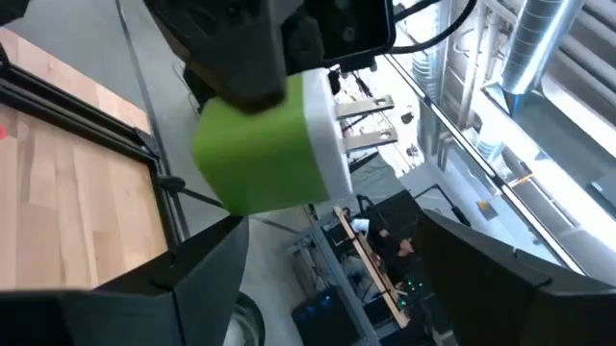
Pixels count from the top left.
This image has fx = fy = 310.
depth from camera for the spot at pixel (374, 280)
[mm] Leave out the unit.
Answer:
2861
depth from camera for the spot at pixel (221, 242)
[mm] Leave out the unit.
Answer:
80
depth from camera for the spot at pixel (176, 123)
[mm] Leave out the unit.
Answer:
3037
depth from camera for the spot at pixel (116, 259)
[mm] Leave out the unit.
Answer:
464
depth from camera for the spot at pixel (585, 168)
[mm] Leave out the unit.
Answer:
2762
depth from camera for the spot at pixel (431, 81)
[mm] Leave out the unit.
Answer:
4563
